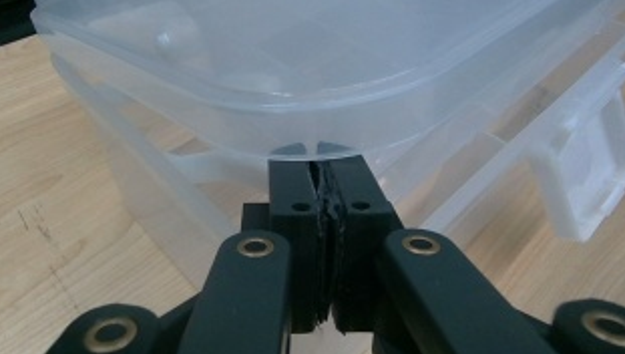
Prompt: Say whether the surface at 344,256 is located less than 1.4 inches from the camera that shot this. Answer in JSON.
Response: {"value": false}

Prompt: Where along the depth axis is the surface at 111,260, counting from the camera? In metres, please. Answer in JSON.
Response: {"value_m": 0.230}

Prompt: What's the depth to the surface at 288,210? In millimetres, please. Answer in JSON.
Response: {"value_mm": 88}

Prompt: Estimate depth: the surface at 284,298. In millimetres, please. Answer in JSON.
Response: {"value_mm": 66}

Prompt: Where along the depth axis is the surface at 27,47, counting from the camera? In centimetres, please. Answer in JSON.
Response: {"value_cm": 36.5}

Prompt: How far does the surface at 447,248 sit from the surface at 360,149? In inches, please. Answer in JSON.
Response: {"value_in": 1.9}

